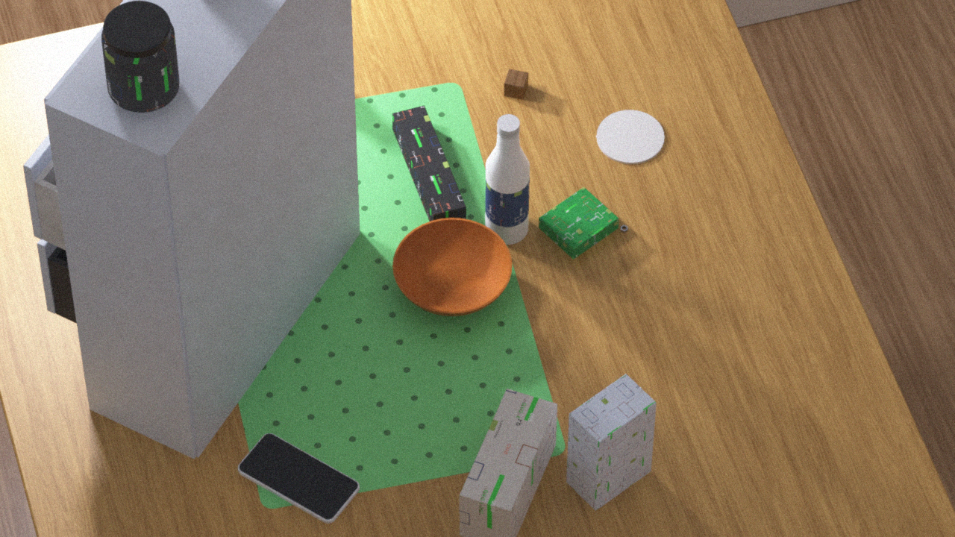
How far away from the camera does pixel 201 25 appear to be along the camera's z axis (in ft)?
14.237

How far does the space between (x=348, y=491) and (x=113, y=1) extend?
1.708m

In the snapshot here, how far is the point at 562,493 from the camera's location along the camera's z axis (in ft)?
15.432

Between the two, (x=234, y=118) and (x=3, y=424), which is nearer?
(x=234, y=118)

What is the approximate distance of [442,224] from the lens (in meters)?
4.926

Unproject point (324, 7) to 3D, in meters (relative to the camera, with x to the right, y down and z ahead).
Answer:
(-0.192, -0.328, 4.492)

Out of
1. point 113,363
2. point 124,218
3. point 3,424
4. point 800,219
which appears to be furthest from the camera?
point 3,424

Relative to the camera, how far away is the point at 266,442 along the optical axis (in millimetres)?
4740

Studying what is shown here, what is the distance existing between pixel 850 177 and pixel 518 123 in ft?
4.204

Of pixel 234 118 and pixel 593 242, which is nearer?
pixel 234 118

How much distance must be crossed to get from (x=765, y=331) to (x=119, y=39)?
3.678 ft

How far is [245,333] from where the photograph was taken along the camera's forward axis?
15.439 feet

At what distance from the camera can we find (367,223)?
497.0 centimetres

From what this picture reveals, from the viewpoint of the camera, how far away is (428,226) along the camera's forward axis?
16.141 ft

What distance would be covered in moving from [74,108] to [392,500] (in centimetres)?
75.6

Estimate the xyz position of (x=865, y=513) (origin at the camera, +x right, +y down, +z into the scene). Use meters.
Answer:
(0.509, 0.322, 4.686)

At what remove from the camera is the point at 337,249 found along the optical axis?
192.98 inches
